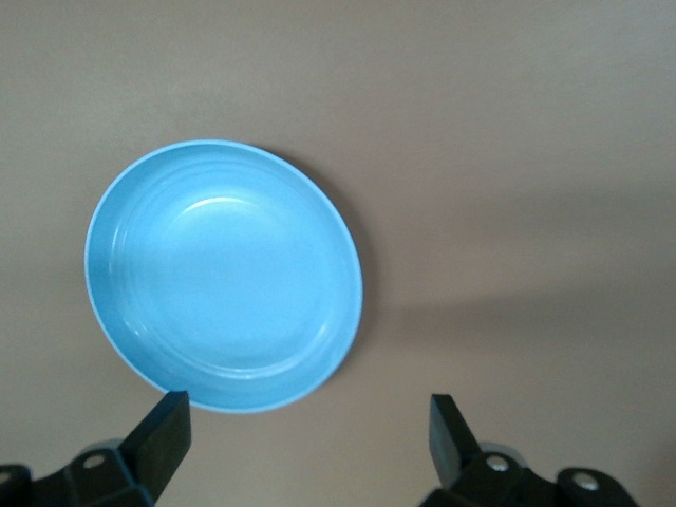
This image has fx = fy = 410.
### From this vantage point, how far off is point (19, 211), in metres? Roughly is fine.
0.31m

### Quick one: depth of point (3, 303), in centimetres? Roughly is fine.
33cm

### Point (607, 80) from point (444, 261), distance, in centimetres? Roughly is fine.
15cm

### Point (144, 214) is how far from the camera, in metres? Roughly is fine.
0.29m

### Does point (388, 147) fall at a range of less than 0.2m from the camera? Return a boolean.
false

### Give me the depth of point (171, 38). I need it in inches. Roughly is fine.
10in

